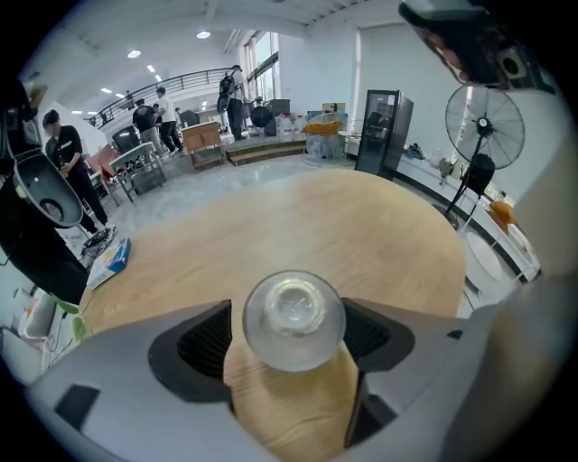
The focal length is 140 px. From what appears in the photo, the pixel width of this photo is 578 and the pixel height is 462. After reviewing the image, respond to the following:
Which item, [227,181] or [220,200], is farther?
[227,181]

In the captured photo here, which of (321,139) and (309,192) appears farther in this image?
(321,139)

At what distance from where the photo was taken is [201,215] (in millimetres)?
297

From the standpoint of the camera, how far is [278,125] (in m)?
2.73

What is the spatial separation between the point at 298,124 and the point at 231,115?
1.57 metres

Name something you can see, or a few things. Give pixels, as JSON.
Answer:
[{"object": "clear container", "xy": [293, 307]}]

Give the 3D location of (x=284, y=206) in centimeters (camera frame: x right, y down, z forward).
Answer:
(-0.8, -5.7, 30.7)

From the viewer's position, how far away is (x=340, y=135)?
6.729 ft

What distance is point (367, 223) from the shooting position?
0.26 metres

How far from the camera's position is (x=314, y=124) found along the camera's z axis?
1.60 metres

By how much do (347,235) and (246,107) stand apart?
14.609 feet

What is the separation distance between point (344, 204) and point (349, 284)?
203mm

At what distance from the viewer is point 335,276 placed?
0.18 metres

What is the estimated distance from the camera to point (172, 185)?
1.85 meters

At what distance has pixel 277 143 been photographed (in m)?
2.60

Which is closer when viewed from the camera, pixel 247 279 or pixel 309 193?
pixel 247 279

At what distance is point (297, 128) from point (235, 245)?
3.47m

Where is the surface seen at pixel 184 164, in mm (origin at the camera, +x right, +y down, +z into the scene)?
(-2047, -1317, 2159)
